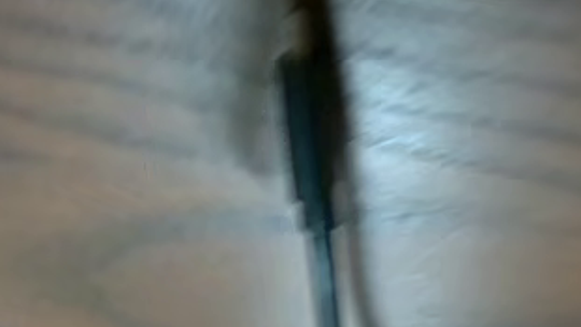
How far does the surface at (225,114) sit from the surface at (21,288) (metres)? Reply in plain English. Straight line: 0.081 m.
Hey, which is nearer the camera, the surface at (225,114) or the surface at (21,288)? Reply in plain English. That would be the surface at (225,114).
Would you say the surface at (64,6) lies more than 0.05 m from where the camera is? yes
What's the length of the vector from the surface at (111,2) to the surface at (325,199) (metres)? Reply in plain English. Best guess: 0.045 m.
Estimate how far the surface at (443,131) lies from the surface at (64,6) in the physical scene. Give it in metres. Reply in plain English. That's roughly 0.061 m.
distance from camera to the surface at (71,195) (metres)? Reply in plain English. 0.126 m, roughly.
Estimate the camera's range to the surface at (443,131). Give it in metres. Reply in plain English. Roughly 0.096 m.
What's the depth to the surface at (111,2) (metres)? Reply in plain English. 0.094 m.
